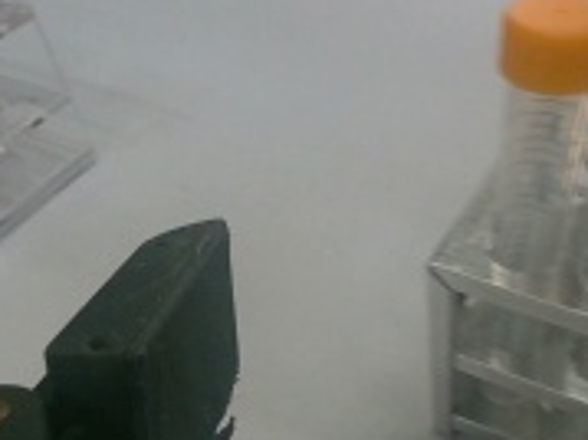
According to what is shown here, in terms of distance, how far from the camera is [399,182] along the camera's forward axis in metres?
0.296

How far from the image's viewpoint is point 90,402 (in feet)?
0.240

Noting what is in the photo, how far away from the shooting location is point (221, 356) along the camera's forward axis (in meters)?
0.096

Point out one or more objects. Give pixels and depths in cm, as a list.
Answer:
- metal rack [523, 375]: 16.7 cm

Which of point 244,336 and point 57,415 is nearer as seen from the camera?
point 57,415

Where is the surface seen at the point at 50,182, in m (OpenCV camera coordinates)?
(-0.100, -0.015, 0.317)

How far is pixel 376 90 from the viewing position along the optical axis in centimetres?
34.6

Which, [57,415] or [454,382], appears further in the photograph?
[454,382]

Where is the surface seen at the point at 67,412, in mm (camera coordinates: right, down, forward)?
(-22, 19, 74)

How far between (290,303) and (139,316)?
0.584 feet

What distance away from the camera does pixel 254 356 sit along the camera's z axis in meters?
0.240

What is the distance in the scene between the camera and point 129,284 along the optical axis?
87 millimetres

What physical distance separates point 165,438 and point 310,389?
15.5 cm

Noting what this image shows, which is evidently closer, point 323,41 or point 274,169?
point 274,169

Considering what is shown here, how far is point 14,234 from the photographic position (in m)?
0.305

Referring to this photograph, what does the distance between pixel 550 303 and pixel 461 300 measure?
0.023 metres

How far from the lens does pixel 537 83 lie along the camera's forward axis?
125mm
